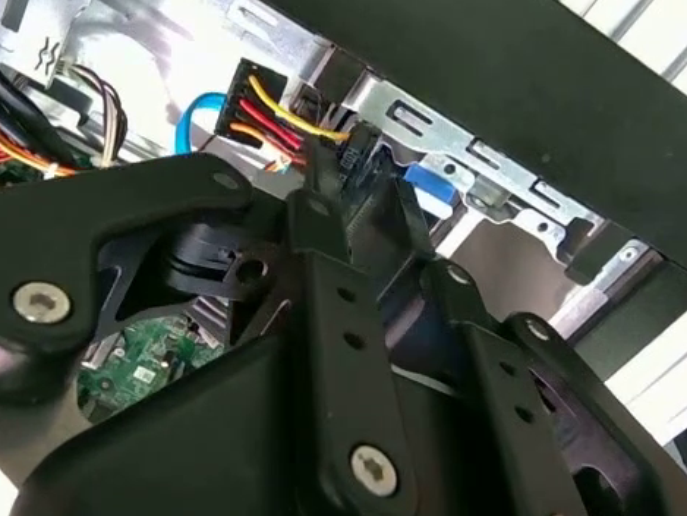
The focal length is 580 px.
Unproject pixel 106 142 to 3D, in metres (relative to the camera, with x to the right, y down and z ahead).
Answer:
(-0.110, -0.053, 0.260)

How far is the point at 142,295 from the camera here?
3.96 inches

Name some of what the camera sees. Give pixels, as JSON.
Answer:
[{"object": "black power connector", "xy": [344, 164]}]

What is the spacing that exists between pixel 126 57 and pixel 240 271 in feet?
0.795

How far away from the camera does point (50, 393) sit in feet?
0.224

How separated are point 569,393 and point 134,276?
7.9 cm

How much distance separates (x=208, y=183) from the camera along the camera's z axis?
10.5cm

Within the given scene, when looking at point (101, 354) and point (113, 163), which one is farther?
point (101, 354)

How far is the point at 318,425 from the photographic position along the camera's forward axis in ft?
0.221

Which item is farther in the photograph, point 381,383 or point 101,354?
point 101,354

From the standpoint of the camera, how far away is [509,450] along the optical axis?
0.078m

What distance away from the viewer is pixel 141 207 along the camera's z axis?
0.296ft

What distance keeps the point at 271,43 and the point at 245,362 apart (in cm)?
9.0

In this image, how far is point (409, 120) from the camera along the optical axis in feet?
0.493

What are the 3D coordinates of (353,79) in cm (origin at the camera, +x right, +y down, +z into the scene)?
(0.3, -4.5, 14.5)

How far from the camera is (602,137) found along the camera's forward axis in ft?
0.491

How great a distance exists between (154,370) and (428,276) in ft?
1.057

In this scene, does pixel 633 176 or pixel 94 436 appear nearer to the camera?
pixel 94 436
